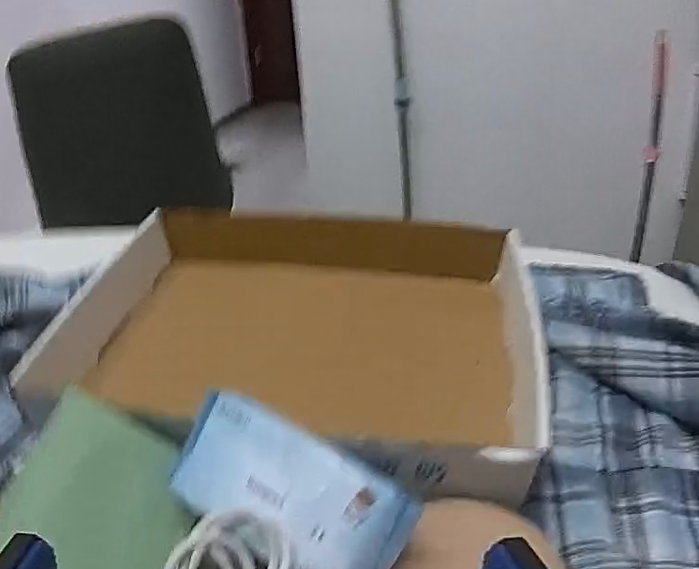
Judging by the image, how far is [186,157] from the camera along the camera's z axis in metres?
1.11

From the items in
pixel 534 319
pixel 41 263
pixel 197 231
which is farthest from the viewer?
pixel 41 263

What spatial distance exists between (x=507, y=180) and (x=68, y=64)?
1000 mm

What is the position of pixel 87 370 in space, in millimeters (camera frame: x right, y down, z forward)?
(-149, 46, 302)

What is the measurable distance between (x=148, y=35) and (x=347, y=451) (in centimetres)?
94.6

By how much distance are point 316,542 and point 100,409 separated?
10.4 cm

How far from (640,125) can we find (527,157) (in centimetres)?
29.7

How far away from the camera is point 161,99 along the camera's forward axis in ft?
3.29

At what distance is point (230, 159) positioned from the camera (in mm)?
3169

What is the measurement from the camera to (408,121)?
4.460 feet

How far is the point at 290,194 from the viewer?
2692 mm

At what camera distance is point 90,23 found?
233.0 centimetres

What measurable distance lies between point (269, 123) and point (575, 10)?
2.94 m

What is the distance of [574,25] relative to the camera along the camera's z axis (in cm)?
114.6

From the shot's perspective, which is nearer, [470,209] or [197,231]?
[197,231]

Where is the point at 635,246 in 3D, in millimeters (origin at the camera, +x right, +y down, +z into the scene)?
(560, -94, 1030)

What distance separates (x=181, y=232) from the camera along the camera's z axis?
1.285ft

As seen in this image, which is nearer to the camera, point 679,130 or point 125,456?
point 125,456

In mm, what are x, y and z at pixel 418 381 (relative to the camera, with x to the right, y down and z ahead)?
(36, 50, 297)

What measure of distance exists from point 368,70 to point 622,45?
0.60 metres

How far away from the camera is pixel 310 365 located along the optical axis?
1.012 ft

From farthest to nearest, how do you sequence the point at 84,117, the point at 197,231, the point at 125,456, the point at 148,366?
the point at 84,117 > the point at 197,231 > the point at 148,366 > the point at 125,456

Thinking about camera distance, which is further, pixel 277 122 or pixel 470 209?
pixel 277 122
